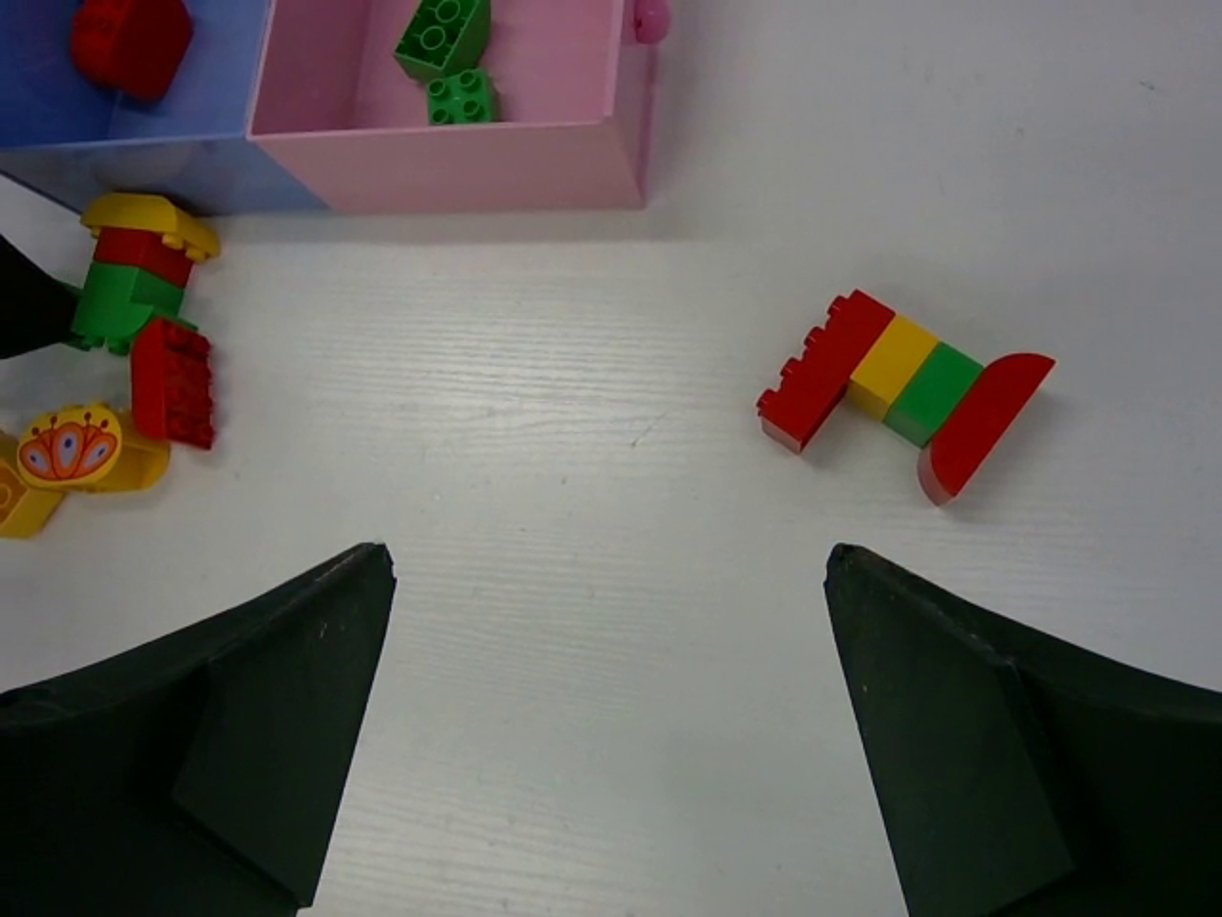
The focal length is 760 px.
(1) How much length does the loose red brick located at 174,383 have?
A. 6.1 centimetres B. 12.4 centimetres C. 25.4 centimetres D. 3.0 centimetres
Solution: A.
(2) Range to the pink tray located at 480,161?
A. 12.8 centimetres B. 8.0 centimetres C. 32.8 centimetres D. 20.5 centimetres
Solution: C.
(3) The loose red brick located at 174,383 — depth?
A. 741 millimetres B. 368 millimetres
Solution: B.
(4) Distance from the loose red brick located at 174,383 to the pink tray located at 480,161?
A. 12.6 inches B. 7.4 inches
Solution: B.
